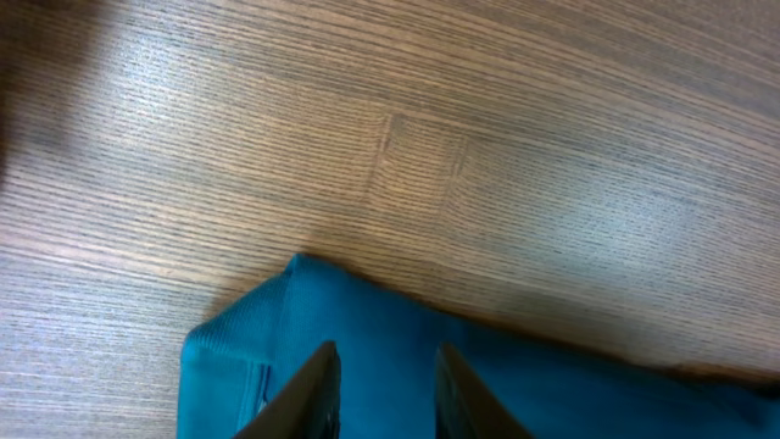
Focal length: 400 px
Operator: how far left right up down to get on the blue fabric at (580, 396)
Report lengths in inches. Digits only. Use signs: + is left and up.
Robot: [-3.8, -3.8]
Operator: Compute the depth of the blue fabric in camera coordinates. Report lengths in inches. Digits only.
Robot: 7.9
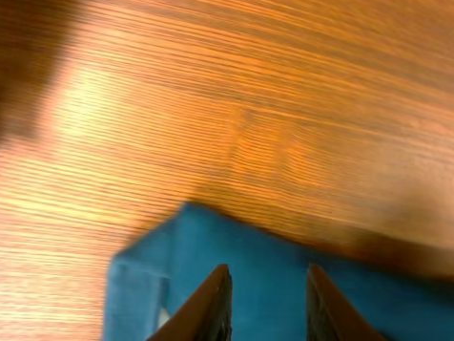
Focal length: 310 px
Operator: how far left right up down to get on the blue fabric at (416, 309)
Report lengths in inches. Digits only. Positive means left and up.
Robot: [-4.2, -4.6]
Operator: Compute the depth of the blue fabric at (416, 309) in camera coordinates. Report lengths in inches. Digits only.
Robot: 8.8
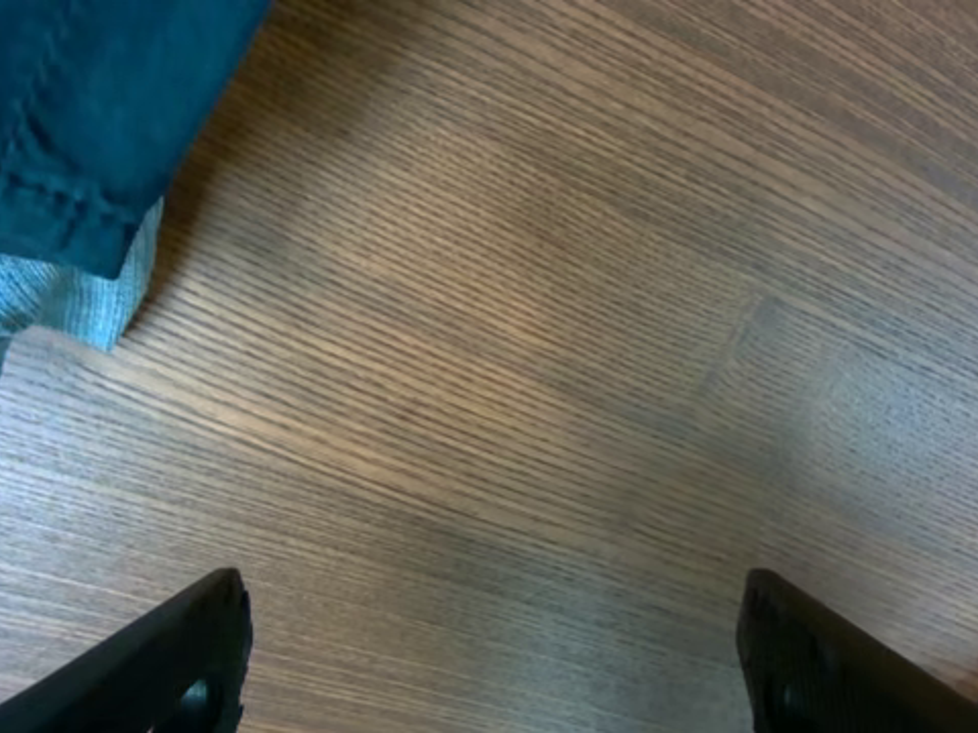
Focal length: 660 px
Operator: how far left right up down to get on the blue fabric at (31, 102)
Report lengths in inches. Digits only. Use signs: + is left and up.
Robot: [2.7, 2.6]
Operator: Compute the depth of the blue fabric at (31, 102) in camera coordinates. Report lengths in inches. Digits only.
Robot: 3.8
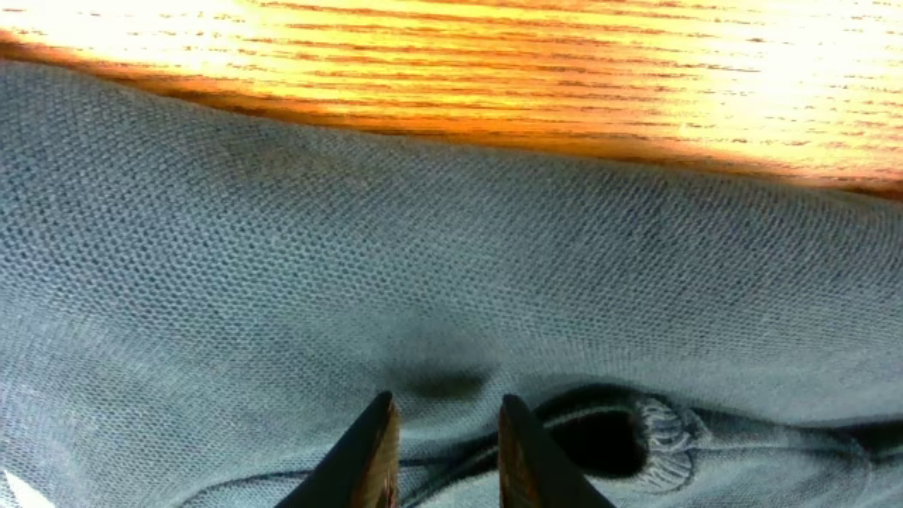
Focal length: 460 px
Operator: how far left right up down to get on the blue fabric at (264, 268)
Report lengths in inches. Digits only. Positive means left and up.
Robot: [1.1, 1.6]
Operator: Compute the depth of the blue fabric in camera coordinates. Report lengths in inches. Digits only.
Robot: 2.8
